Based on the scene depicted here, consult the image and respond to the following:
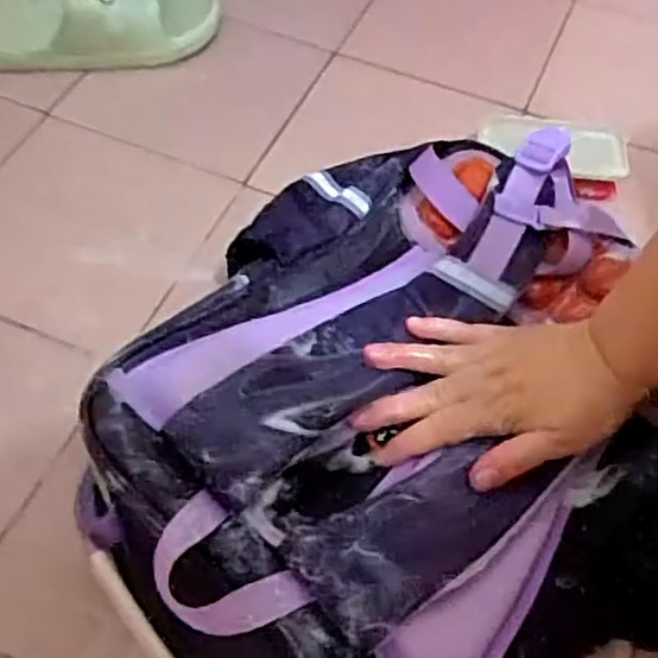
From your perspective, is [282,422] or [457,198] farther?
[457,198]

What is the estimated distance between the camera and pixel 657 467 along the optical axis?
0.468 meters

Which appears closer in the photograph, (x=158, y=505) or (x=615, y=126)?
(x=158, y=505)

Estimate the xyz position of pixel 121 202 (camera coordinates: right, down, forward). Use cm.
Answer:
(-17.1, -10.5, 65.1)

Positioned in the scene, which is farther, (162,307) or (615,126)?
(615,126)

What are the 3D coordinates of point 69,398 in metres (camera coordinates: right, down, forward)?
(-0.183, 0.049, 0.551)

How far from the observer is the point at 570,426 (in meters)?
0.427

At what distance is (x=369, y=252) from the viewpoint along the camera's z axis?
55.5cm

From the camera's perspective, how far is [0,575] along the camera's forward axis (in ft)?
1.611

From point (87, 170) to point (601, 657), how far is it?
0.547 m

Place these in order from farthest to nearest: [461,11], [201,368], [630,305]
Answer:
1. [461,11]
2. [201,368]
3. [630,305]

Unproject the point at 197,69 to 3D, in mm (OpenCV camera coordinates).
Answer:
(-123, -244, 738)

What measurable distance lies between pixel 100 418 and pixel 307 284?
0.173 metres

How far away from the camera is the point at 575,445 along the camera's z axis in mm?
430

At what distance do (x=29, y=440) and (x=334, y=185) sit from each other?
0.282 m

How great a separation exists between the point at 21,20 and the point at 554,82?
0.544 meters

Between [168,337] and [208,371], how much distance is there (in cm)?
4.0

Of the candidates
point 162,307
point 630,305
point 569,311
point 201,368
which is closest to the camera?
point 630,305

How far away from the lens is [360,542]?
386 millimetres

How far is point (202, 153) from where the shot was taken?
26.84 inches

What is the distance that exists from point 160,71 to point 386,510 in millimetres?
501

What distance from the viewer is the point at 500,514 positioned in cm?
41.5

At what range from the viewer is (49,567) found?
0.495m
